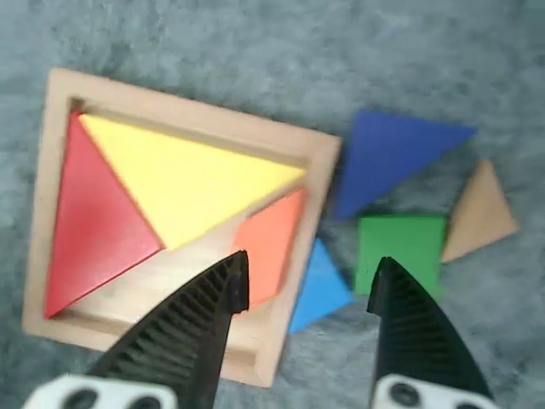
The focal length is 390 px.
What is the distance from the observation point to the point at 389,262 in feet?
0.386

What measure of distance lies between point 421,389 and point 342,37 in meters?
0.137

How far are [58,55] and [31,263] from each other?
0.320ft

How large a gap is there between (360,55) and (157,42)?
88mm

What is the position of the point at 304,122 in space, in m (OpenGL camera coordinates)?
(0.016, 0.034, -0.171)

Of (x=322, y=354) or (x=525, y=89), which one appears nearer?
(x=525, y=89)

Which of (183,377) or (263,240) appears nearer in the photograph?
(183,377)

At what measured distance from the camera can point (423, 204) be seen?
174mm

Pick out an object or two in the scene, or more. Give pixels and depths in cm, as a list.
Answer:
- yellow triangle [187, 174]: 16.8 cm
- tray [196, 106]: 16.2 cm

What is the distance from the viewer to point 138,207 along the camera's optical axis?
17.3cm

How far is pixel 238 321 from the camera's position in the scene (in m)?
0.189

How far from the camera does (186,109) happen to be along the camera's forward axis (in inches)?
6.42

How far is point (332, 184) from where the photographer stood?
0.569 ft

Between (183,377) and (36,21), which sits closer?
(183,377)

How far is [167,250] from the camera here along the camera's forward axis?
0.605ft

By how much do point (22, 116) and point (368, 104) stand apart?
0.160 m

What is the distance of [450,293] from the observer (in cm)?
18.1

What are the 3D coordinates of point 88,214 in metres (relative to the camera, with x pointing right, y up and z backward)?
(-0.081, -0.006, -0.176)
